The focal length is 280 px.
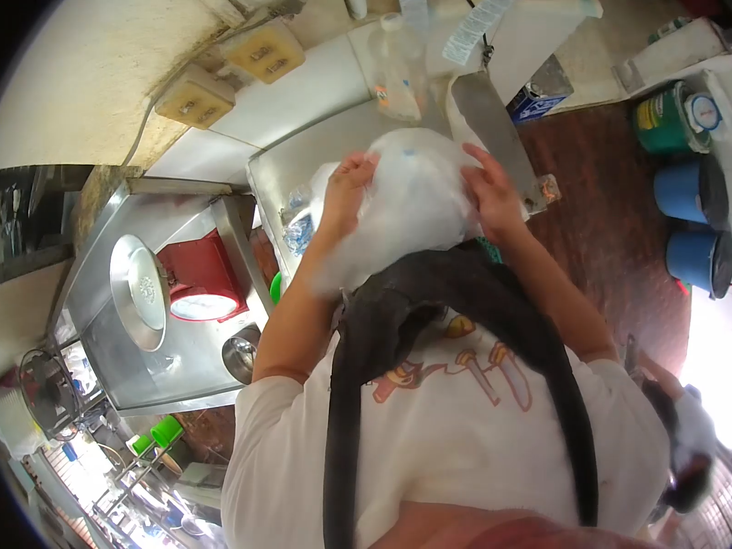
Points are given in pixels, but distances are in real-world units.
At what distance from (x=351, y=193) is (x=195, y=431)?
307.4cm

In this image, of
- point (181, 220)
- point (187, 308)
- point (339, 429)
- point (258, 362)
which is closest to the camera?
point (339, 429)

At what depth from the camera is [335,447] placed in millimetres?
179

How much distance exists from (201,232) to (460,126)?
77.1 cm

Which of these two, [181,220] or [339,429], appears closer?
[339,429]

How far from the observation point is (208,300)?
2.310 ft

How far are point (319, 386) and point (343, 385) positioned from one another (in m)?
0.03

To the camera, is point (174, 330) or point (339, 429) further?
point (174, 330)

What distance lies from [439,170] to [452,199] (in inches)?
1.46

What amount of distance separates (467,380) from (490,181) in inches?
11.21

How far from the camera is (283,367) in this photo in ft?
1.21

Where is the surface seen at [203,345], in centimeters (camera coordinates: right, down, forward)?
(-59.2, 25.0, 87.7)

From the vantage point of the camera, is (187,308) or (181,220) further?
(181,220)

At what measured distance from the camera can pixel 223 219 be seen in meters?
0.72

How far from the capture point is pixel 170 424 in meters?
1.97

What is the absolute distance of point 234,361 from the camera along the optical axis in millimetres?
785

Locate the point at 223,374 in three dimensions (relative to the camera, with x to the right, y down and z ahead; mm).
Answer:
(-524, 356, 883)

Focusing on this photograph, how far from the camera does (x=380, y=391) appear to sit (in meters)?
0.21

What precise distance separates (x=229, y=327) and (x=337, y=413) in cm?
73.9

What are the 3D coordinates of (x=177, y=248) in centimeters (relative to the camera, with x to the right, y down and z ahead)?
(-47.1, -6.5, 58.5)

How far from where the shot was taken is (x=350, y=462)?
0.17 metres

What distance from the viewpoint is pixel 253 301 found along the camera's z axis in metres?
0.76

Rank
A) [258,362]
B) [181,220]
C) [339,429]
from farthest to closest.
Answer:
[181,220], [258,362], [339,429]
